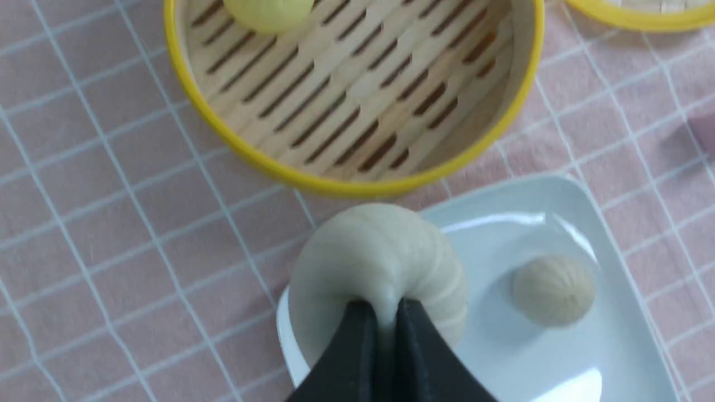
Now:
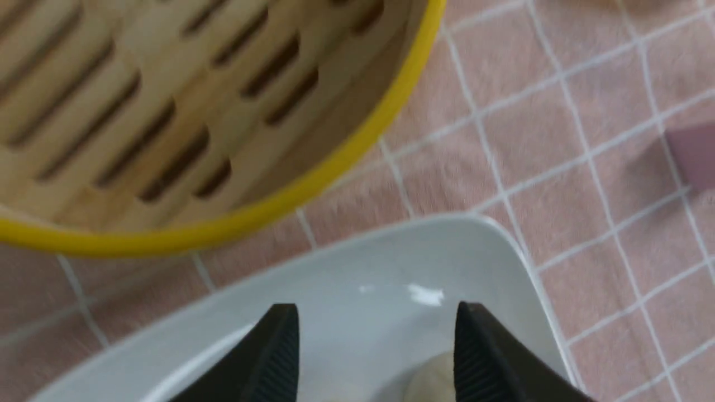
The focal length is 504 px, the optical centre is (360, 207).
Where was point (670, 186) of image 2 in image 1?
[693, 154]
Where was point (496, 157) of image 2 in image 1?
[568, 143]
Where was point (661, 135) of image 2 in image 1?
[685, 121]
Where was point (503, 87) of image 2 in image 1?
[571, 95]
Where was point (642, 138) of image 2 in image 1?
[673, 124]
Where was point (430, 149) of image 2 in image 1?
[524, 138]
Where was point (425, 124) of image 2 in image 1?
[519, 124]
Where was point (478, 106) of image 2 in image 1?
[555, 111]
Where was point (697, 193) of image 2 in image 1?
out of view
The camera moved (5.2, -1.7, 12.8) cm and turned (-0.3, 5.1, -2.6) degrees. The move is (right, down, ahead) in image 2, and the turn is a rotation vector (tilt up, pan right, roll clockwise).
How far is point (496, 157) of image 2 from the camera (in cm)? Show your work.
In image 1: (568, 143)
Lens distortion: small
Without the rotation = (568, 143) rotated by (0.3, -5.1, 2.6) degrees = (520, 151)
Disparity in x = 520 − 496 = 24 px
Pixels from centre = 520 − 360 = 160 px
Depth = (focal length × move right − pixels from centre × move ahead) / disparity = (504 × 5.2 − 160 × 12.8) / 24 = (2620.8 − 2048) / 24 = 572.8 / 24 = 23.9 cm
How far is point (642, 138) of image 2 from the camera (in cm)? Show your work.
In image 1: (673, 124)
Lens distortion: small
Without the rotation = (673, 124) rotated by (0.3, -5.1, 2.6) degrees = (617, 138)
Disparity in x = 617 − 642 = -25 px
Pixels from centre = 617 − 360 = 257 px
Depth = (focal length × move right − pixels from centre × move ahead) / disparity = (504 × 5.2 − 257 × 12.8) / (-25) = (2620.8 − 3289.6) / (-25) = -668.8 / (-25) = 26.8 cm
